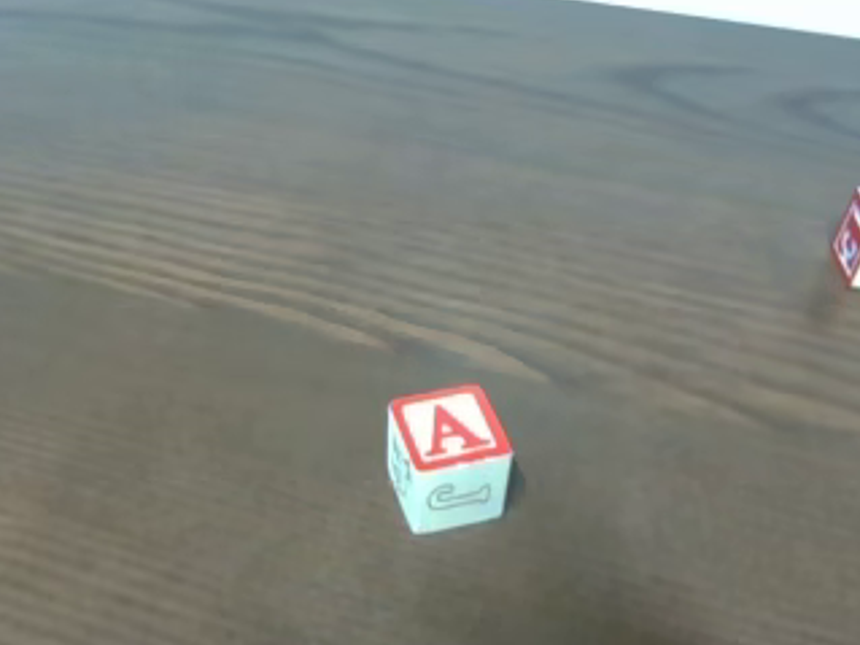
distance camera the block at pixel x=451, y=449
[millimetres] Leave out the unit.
252
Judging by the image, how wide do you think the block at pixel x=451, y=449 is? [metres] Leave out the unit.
0.038
